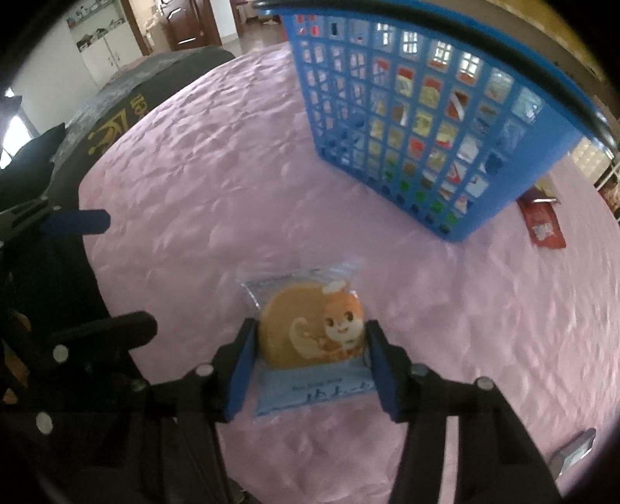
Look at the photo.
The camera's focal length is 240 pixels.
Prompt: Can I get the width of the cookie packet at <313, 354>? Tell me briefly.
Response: 52 millimeters, roughly.

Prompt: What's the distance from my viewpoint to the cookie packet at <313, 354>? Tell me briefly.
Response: 104 millimeters from the camera.

